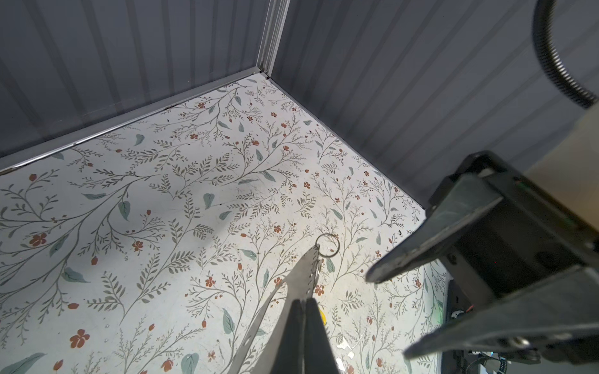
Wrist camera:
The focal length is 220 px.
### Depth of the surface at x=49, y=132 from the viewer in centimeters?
~35.9 cm.

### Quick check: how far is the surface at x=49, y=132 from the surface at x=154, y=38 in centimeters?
~22.7 cm.

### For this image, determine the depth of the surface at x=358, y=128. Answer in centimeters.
~65.8 cm.

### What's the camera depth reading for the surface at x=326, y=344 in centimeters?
~6.8 cm.

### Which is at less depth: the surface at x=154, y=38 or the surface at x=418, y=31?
The surface at x=154, y=38.

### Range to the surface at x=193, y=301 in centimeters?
~30.6 cm.

